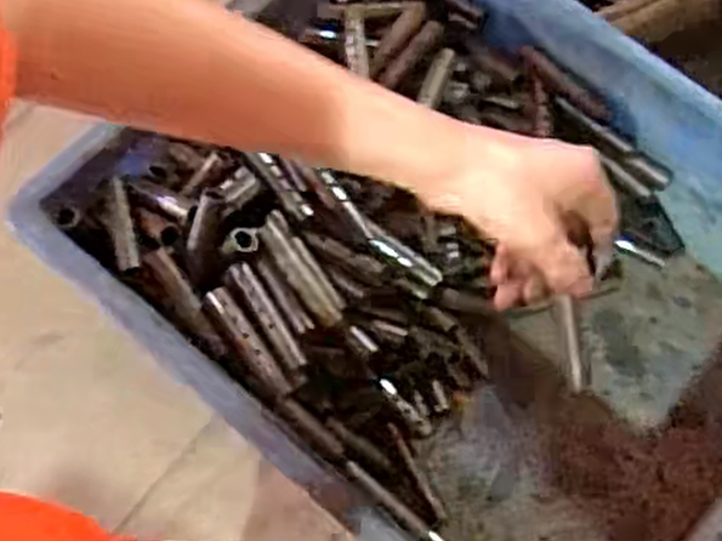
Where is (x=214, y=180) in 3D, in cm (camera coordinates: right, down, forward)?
(-9.4, -5.9, 60.9)

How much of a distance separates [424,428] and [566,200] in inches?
9.48

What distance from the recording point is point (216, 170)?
1.999ft

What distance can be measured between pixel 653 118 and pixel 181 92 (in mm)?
351

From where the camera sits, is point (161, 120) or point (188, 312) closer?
point (161, 120)

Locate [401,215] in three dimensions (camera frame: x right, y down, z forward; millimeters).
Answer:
(29, -39, 643)

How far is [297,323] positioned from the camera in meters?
0.581

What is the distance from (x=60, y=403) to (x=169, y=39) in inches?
44.62

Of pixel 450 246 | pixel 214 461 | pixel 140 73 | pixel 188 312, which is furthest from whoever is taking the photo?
pixel 214 461

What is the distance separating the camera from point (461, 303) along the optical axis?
665 mm

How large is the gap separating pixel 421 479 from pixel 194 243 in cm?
23.3

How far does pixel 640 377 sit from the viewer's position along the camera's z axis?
0.671 metres

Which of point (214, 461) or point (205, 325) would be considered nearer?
point (205, 325)

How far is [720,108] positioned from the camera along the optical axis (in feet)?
1.906

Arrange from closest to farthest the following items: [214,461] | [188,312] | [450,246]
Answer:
[188,312]
[450,246]
[214,461]

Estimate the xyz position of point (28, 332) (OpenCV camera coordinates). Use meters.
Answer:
(-0.508, 0.096, 1.487)

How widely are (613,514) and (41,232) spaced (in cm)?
42.9

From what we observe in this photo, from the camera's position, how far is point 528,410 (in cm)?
67.6

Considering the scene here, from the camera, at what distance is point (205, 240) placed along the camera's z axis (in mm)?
586

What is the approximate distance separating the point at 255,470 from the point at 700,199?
87.9cm

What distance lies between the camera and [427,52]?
64.7cm

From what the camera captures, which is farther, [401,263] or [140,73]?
[401,263]

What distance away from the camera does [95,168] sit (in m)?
0.613
